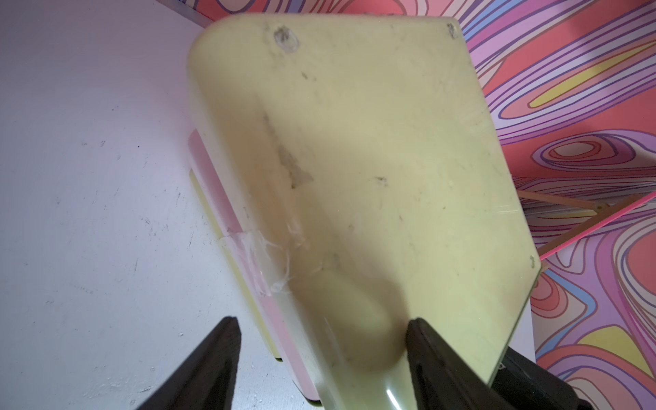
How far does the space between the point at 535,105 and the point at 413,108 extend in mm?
437

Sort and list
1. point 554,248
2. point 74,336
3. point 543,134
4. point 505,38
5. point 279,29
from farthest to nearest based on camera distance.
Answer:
point 543,134 → point 554,248 → point 505,38 → point 74,336 → point 279,29

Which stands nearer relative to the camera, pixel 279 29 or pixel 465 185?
pixel 279 29

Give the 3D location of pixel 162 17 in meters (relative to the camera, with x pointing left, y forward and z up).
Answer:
(0.206, 0.284, 0.215)

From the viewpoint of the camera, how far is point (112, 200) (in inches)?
9.09

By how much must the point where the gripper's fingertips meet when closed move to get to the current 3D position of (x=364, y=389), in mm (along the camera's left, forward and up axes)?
(-13, -11, -14)

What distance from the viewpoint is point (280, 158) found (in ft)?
0.265

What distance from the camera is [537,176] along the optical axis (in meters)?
0.596

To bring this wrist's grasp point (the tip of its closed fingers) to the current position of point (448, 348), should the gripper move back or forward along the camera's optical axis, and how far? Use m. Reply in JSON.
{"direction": "back", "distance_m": 0.019}

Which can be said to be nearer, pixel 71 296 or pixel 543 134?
pixel 71 296

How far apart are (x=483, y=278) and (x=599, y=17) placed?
14.46 inches

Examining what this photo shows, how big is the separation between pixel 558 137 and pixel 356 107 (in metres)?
0.583

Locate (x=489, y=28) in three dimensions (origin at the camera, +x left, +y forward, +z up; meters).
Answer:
(-0.212, 0.301, 0.214)

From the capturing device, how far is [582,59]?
32.1 centimetres

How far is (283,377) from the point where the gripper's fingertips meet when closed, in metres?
0.245

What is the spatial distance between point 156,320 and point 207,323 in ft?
0.156

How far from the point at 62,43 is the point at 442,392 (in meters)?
0.401

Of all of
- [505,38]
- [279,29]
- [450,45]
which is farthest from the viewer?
[505,38]

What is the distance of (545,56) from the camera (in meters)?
0.324

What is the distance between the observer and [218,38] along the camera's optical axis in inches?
3.00

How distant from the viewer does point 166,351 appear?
0.231 metres

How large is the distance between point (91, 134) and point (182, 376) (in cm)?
28.1

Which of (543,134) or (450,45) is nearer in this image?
(450,45)

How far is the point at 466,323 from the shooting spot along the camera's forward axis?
0.122 m

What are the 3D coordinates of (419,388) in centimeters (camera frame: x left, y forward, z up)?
(-3.4, 8.5, -6.5)

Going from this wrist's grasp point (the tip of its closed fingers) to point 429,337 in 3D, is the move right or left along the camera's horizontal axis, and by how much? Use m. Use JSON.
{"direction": "right", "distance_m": 0.036}

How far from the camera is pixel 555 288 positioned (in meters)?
0.657
